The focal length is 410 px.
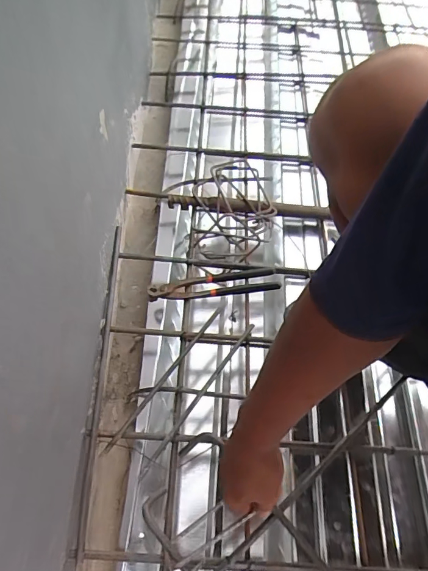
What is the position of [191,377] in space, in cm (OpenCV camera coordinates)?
(-4.3, 17.6, 78.3)

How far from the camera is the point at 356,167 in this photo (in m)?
0.407

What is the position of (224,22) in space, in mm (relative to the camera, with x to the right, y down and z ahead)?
(28, -733, 1139)

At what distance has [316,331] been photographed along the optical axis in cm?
32.9

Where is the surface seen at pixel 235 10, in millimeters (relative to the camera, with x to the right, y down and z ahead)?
(64, -811, 1205)

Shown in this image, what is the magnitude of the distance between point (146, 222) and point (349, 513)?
64.7 cm

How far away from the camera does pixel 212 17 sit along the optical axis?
1.156 meters

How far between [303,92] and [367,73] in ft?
2.418

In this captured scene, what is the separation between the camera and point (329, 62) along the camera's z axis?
1.121 metres

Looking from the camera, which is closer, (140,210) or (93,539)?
(93,539)

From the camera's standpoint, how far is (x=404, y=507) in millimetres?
621

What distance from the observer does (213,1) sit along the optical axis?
119.2 centimetres

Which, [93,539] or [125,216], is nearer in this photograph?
[93,539]

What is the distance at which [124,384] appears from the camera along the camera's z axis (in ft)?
2.298

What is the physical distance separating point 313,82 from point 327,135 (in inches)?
29.30

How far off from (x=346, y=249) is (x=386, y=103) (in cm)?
16.9

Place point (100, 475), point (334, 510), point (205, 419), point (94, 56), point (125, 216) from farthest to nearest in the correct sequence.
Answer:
point (94, 56), point (125, 216), point (205, 419), point (100, 475), point (334, 510)

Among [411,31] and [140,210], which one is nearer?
[140,210]

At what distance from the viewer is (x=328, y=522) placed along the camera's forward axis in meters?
0.549

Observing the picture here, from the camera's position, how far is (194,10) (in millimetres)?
1184

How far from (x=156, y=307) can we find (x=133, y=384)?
14.1 cm

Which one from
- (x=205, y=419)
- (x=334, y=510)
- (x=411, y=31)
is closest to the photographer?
(x=334, y=510)

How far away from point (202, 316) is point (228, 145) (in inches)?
21.01
